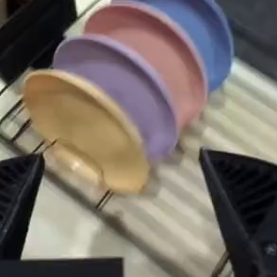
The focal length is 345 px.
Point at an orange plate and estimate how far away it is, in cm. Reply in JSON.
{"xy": [86, 134], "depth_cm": 40.7}
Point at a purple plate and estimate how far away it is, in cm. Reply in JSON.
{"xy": [128, 83], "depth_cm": 38.5}
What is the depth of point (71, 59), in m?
0.41
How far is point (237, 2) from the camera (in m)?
1.67
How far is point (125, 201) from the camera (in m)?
0.45
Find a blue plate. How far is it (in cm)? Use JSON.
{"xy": [190, 7], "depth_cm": 39.9}
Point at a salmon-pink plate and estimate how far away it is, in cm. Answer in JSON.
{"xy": [168, 48], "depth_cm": 38.0}
